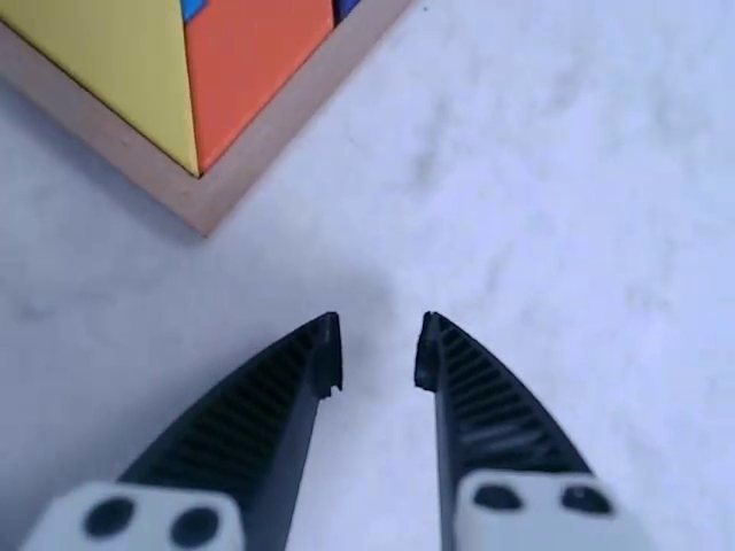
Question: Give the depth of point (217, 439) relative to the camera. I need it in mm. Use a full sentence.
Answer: Point (217, 439) sits 90 mm from the camera.

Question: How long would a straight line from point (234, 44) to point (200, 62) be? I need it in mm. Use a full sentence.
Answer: The distance of point (234, 44) from point (200, 62) is about 10 mm.

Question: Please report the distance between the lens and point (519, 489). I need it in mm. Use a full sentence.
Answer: The distance between the camera and point (519, 489) comes out to 76 mm.

